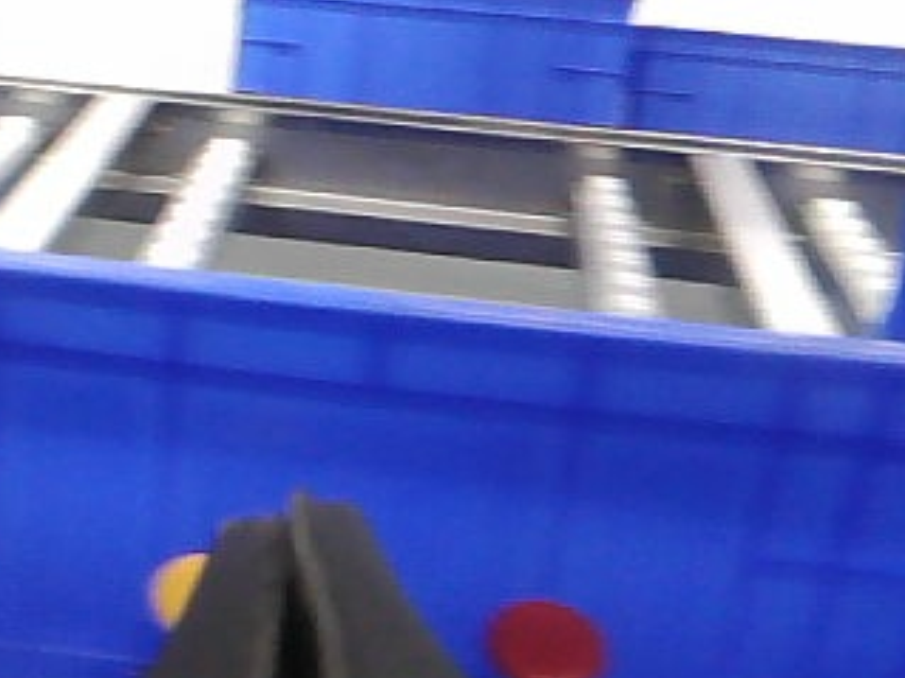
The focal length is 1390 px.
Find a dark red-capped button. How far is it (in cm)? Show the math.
Pixel: (546, 648)
Opposite edges: (489, 646), (605, 646)
Apparent span = 605 - 489 = 116 px
Real span: about 3.4 cm
Depth = focal length * real span / apparent span = 1390 * 3.4 / 116 = 40.7 cm
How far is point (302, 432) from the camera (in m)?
0.45
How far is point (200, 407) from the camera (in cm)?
45.2
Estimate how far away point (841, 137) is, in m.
1.27
